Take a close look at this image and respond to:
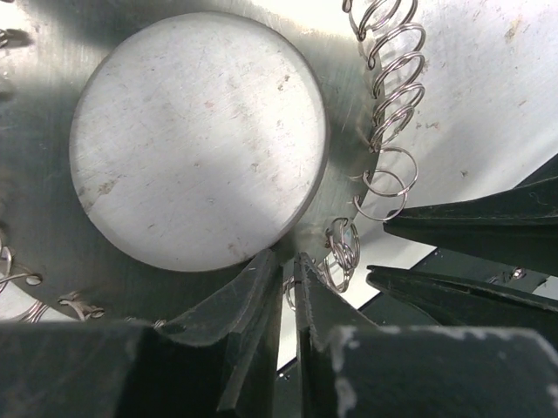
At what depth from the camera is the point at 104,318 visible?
133mm

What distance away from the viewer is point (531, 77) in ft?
0.627

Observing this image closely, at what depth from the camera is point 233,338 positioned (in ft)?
0.217

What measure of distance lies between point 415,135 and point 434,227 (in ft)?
0.153

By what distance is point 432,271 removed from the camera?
223 millimetres

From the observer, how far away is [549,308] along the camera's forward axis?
10.0cm

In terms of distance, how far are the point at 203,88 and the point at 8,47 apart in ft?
0.158

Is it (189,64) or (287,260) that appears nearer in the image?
(189,64)

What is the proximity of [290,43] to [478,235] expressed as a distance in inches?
3.80

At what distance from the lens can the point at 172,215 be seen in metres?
0.131

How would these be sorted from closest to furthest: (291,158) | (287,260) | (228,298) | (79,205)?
1. (228,298)
2. (79,205)
3. (291,158)
4. (287,260)

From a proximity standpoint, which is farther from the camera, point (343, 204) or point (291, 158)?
point (343, 204)

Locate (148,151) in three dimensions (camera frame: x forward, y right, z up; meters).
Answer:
(0.119, -0.040, 0.018)

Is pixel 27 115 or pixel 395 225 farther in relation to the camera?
pixel 395 225

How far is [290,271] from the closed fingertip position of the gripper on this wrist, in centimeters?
2.2

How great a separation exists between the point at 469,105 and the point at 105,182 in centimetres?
16.3

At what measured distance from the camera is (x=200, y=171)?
129 millimetres

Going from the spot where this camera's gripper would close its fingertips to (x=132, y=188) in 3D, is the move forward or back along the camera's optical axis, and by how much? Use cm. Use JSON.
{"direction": "back", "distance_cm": 2.8}

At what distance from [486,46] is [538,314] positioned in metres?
0.125

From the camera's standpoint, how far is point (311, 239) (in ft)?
0.541

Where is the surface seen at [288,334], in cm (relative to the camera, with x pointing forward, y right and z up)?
(18.6, 0.5, -6.2)

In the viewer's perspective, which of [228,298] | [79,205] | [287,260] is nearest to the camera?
[228,298]

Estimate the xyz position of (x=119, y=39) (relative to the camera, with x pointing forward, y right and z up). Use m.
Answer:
(0.101, -0.042, 0.045)

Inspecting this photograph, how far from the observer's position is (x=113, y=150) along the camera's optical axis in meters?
0.114

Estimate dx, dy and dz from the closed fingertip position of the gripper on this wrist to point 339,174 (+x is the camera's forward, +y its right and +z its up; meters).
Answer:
(0.008, 0.023, 0.033)

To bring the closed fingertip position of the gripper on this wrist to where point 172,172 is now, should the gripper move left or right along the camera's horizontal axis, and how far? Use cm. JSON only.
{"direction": "left", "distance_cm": 3.7}

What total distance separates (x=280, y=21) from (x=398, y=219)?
0.299 ft
